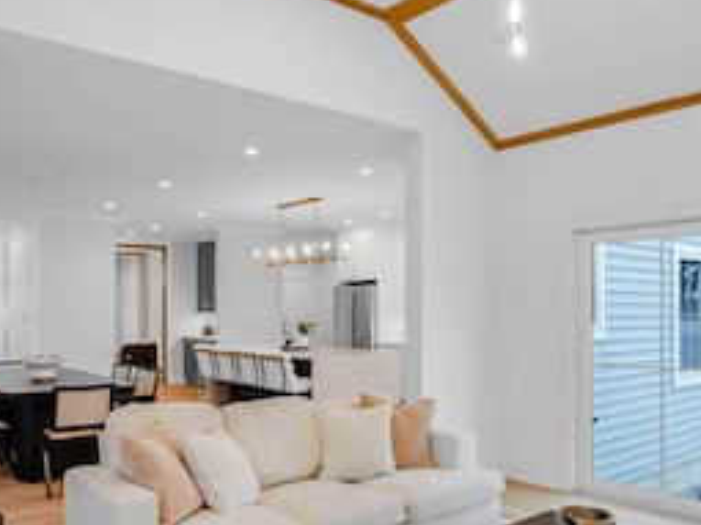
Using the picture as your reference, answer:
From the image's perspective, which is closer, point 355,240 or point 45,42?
point 45,42

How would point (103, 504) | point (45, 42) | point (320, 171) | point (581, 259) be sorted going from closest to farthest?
point (103, 504) < point (45, 42) < point (581, 259) < point (320, 171)

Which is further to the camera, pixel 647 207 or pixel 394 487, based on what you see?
pixel 647 207

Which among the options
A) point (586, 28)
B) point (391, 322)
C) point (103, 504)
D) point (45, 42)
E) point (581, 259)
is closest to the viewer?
point (103, 504)

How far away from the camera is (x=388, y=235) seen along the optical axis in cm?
1055

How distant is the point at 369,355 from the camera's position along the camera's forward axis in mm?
6254

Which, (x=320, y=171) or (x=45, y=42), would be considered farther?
(x=320, y=171)

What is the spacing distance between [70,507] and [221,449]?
28.0 inches

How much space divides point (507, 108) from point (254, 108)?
6.20 feet

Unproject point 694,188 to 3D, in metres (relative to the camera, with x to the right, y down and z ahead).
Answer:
(2.18, -0.46, 4.58)

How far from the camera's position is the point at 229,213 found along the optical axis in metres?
9.38

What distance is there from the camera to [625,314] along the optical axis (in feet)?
16.5

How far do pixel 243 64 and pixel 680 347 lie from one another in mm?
3400

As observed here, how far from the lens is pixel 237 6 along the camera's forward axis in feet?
13.4

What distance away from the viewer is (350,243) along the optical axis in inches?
437

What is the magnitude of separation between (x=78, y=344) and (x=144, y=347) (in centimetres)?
144

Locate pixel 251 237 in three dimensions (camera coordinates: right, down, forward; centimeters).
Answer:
(-162, -37, 1142)

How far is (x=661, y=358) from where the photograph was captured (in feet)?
16.1

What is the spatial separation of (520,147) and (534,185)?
1.11 ft

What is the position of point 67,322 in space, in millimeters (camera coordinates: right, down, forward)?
(-3616, 794, 8823)

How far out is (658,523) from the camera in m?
4.38

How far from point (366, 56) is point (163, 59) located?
5.00ft

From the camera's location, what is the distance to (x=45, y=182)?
6.97 metres
